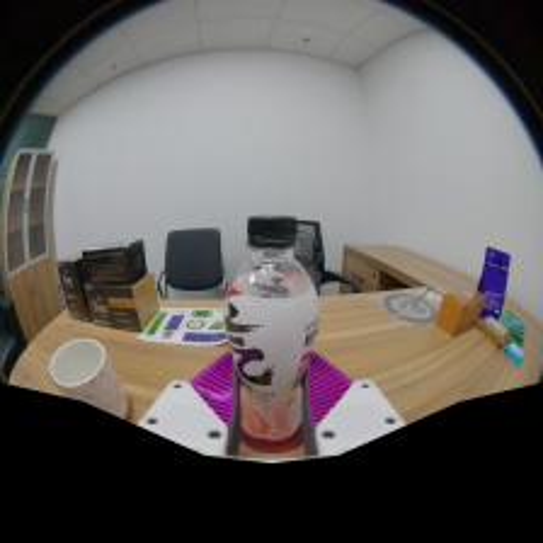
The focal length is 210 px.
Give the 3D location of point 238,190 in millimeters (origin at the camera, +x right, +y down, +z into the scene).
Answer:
(-240, -584, 1451)

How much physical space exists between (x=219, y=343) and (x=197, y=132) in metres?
1.561

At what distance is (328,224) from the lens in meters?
1.610

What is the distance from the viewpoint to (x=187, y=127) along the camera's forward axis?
1.239 meters

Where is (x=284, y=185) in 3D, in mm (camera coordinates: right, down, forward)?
(96, -633, 1484)

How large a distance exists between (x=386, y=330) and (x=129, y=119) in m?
2.140

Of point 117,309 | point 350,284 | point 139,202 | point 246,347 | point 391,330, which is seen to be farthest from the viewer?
point 139,202

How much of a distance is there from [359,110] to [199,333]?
6.754 ft

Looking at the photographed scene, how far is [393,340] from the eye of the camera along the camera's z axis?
13.19 inches

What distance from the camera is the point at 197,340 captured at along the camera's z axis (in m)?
0.343

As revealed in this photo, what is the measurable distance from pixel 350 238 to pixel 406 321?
1370mm

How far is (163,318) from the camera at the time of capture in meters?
0.403

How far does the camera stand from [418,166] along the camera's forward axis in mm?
1008

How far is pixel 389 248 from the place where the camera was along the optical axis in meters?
1.262

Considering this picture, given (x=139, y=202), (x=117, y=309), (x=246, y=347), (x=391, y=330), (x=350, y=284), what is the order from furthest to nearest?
(x=139, y=202)
(x=350, y=284)
(x=391, y=330)
(x=117, y=309)
(x=246, y=347)

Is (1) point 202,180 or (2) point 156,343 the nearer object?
(2) point 156,343

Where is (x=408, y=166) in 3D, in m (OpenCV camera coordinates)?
(0.949, -0.728, 1.104)

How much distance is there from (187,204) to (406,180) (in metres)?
1.591

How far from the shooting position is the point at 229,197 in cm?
145.6

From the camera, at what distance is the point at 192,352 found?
0.311 metres

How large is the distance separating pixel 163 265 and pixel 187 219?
0.415m

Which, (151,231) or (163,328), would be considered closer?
(163,328)

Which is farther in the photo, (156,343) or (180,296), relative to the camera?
(180,296)
